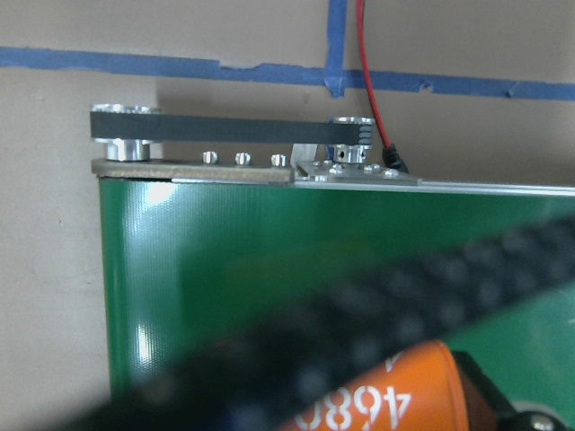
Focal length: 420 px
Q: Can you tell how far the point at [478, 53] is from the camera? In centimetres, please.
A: 23.5 cm
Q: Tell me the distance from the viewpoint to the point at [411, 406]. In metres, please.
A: 0.132 m
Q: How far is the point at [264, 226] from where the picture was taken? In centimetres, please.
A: 17.5 cm
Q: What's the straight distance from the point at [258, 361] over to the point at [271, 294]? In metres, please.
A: 0.030 m
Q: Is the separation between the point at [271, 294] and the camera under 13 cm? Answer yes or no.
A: No
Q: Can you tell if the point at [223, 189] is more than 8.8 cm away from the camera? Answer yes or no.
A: Yes
